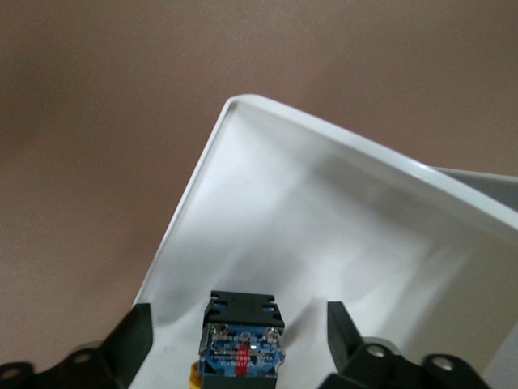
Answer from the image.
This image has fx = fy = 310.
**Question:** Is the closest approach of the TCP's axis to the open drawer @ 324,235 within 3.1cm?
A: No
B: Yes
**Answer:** A

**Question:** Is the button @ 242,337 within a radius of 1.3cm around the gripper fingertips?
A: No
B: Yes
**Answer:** A

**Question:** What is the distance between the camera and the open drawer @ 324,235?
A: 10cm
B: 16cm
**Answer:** B

